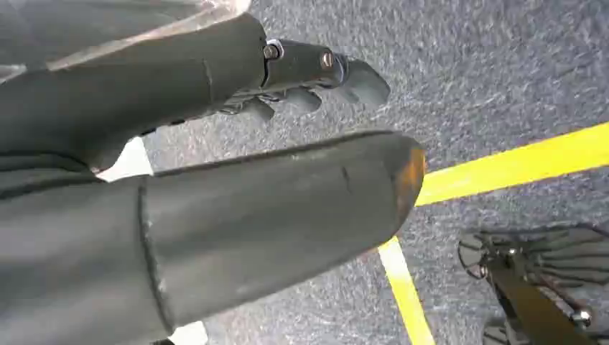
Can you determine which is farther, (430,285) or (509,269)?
(430,285)

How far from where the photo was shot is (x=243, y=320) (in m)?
1.048

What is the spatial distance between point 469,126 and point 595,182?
0.180 metres

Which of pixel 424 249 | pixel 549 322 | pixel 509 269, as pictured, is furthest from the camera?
pixel 424 249

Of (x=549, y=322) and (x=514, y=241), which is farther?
(x=514, y=241)

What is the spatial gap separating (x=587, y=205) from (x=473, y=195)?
146 mm

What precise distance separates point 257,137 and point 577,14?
657 millimetres

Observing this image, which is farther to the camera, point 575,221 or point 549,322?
point 575,221

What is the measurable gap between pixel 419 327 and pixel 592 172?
0.419 m

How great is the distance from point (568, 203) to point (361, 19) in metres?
0.453

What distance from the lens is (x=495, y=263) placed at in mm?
453

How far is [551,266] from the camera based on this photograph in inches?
17.78

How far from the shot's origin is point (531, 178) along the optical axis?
0.461 metres

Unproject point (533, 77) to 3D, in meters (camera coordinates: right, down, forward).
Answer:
(0.319, -0.138, 0.435)

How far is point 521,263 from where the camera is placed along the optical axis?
0.439 m

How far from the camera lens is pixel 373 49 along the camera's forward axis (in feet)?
1.886

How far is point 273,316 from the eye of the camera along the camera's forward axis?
0.938 m

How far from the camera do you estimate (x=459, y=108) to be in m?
0.505

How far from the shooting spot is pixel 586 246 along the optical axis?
42.5cm

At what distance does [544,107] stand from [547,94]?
0.059 ft

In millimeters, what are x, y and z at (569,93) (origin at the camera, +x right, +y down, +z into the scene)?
(355, -111, 415)

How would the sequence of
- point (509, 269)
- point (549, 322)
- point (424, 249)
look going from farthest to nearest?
1. point (424, 249)
2. point (509, 269)
3. point (549, 322)

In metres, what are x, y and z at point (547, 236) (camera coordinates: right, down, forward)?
(0.354, 0.092, 0.453)
